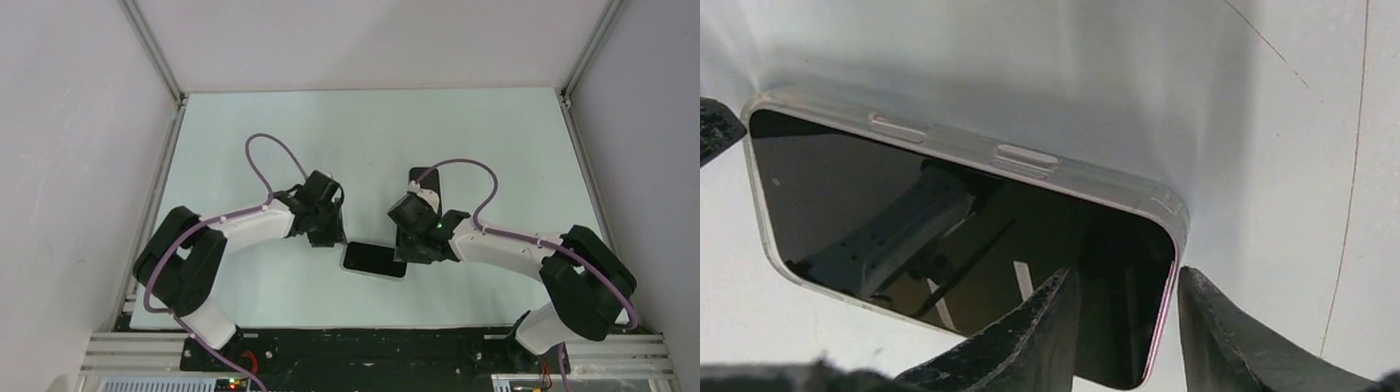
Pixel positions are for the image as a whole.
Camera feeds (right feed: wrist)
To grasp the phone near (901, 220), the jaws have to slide left.
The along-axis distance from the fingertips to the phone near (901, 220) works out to 3 cm.
